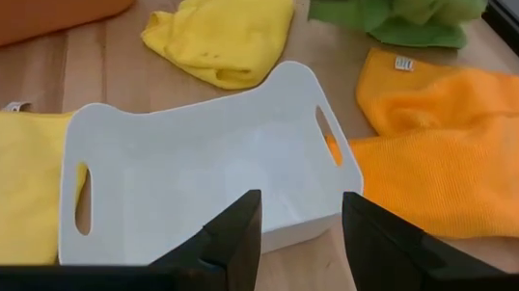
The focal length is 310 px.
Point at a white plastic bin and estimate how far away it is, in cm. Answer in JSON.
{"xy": [205, 166], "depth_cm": 28.9}
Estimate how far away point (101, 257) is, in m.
0.217
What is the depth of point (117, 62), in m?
0.369
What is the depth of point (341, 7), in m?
0.311
